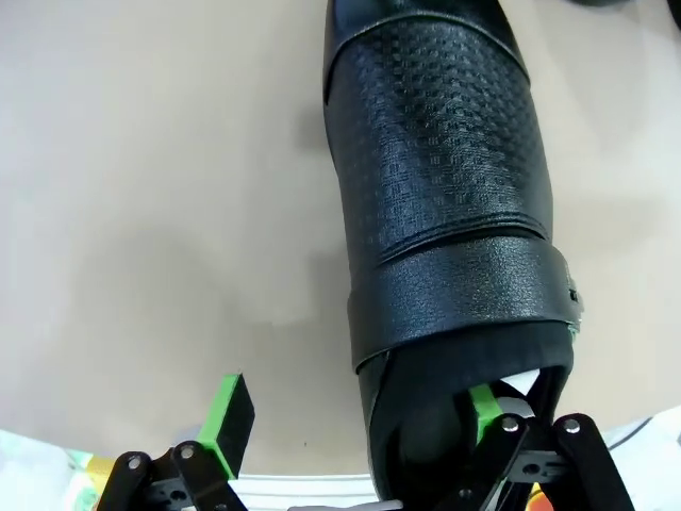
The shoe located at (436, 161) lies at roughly 0.104 metres from the camera.
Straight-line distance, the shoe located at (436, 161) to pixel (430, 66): 0.033 metres.
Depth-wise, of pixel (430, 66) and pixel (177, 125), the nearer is pixel (430, 66).
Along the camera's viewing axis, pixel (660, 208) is 0.172 metres out.
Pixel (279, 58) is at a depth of 0.152 metres.
